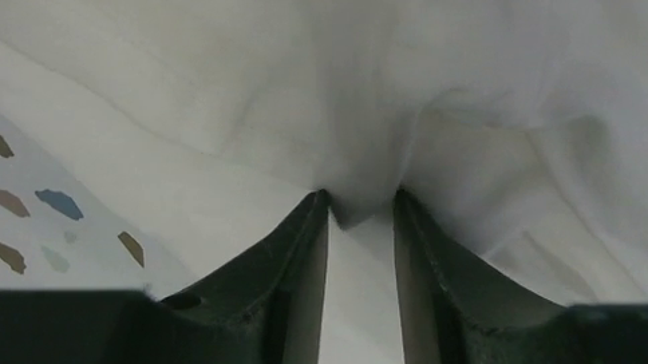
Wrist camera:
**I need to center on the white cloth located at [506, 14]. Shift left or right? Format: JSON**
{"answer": "right"}

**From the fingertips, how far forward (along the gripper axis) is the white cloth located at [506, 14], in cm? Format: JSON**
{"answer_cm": 0.6}

